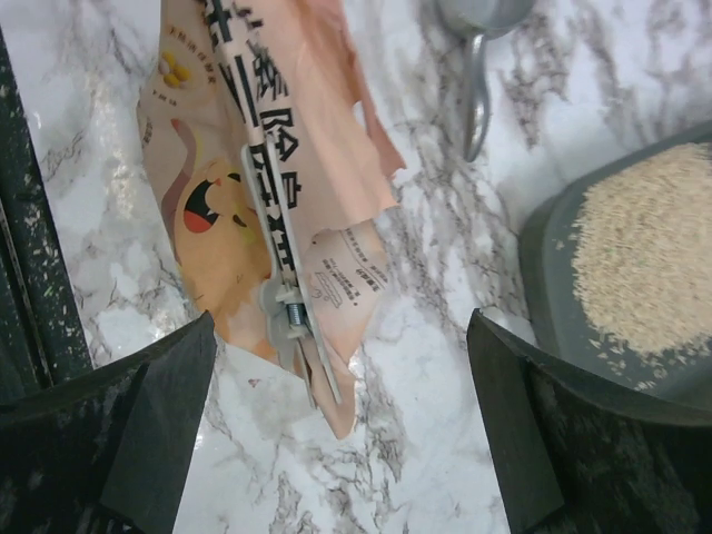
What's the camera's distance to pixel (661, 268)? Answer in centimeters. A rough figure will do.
Estimated at 40 cm.
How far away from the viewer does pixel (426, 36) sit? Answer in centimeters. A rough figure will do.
35 cm, roughly.
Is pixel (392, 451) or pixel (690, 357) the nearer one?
It looks like pixel (392, 451) is nearer.
